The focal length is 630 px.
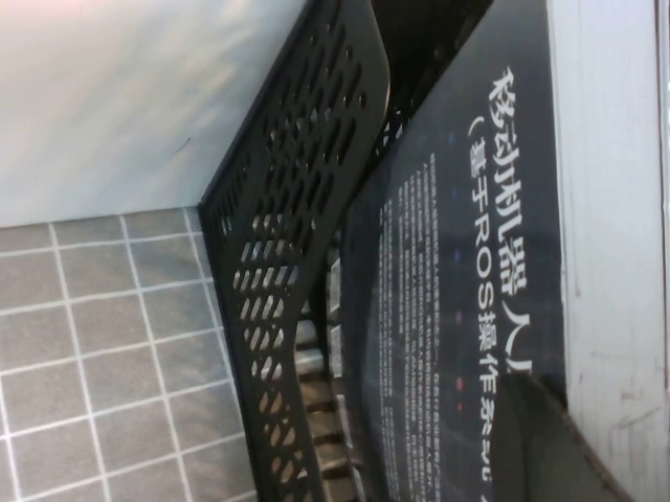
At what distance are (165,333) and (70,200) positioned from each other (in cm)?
12.2

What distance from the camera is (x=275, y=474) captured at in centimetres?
44.1

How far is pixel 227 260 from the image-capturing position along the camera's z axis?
19.21 inches

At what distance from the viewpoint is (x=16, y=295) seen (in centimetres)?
46.0

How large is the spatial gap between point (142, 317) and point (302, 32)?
0.26 meters

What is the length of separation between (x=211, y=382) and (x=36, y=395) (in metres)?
0.12

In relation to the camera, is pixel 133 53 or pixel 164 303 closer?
pixel 133 53

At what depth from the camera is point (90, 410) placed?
446 millimetres

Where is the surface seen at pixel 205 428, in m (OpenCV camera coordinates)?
(-0.093, 0.126, 0.473)

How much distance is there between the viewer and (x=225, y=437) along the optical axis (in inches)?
18.74

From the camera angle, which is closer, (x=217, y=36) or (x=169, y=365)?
(x=217, y=36)

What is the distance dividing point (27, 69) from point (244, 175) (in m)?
0.16

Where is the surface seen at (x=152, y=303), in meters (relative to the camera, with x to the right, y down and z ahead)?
(-0.141, 0.035, 0.501)

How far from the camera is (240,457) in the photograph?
474mm

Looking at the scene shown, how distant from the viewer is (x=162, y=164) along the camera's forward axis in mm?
450

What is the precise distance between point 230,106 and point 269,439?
0.23 m

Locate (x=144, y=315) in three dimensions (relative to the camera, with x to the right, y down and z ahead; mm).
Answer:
(-145, 44, 494)

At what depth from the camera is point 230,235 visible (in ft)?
1.57

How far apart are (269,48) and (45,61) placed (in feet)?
0.40

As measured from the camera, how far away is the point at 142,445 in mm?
451
